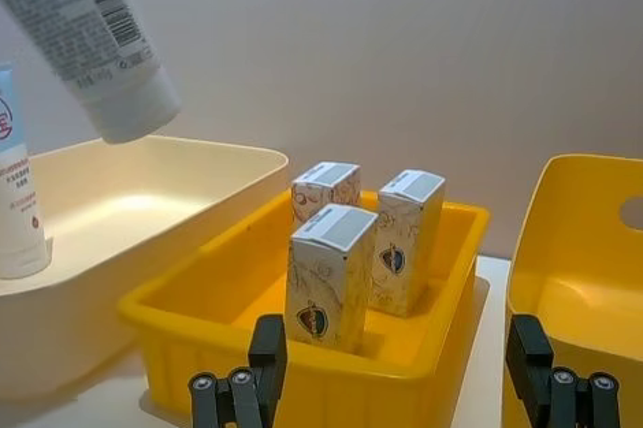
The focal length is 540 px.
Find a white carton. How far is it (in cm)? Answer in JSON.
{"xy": [409, 200], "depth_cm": 37.6}
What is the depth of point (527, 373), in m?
0.152
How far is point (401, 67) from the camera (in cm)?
50.1
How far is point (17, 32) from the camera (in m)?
0.654
